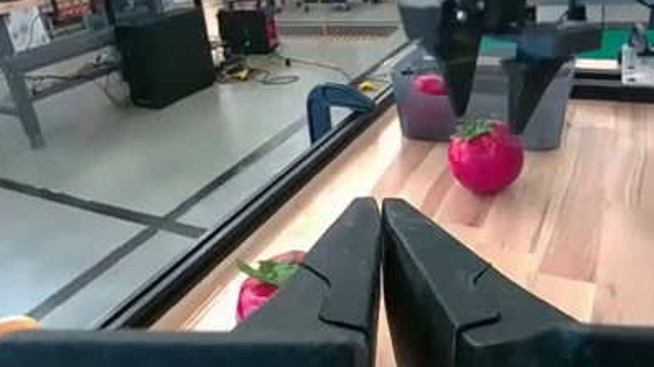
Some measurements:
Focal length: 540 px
**What width must the gripper clear to close on the red fruit at (486, 153)? Reply in plain English.**
The breadth of the red fruit at (486, 153) is about 2.6 inches.

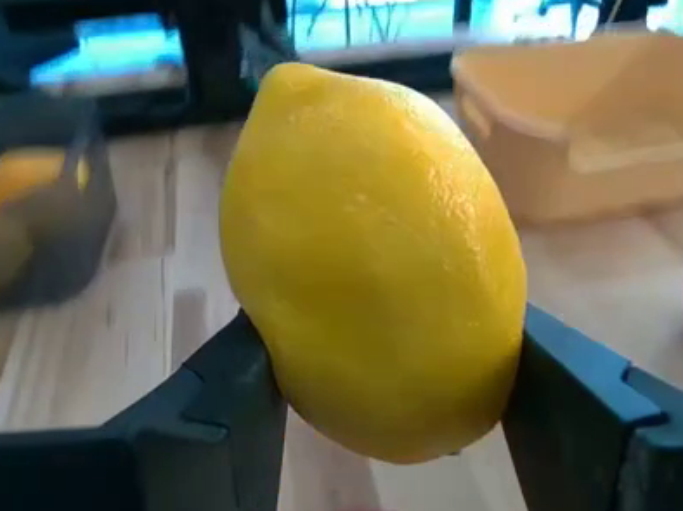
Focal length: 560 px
**What width must the gripper clear to close on the yellow lemon at (373, 258)? Reply in plain English.**
The breadth of the yellow lemon at (373, 258) is about 1.6 inches.

